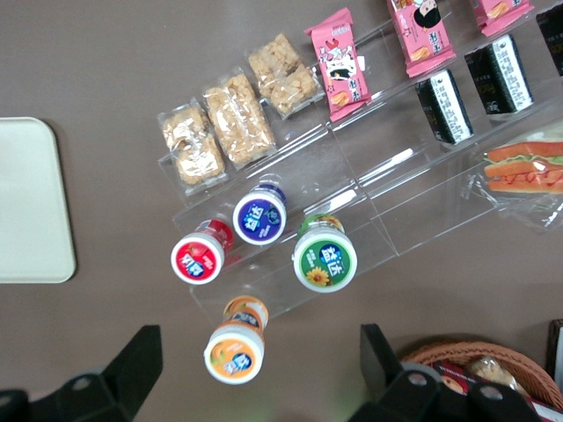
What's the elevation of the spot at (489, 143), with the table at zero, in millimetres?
148 mm
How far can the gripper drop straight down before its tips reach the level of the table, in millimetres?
370 mm
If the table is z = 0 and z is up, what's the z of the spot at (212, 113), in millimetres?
38 mm
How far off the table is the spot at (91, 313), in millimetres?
0 mm
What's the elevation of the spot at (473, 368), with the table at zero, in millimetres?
33 mm
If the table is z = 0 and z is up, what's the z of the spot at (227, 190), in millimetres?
18 mm
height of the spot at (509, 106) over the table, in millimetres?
141 mm
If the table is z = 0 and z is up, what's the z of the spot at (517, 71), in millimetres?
145 mm
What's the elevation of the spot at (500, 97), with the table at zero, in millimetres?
135 mm
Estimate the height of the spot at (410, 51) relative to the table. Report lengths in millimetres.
66 mm
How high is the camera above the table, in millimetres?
510 mm
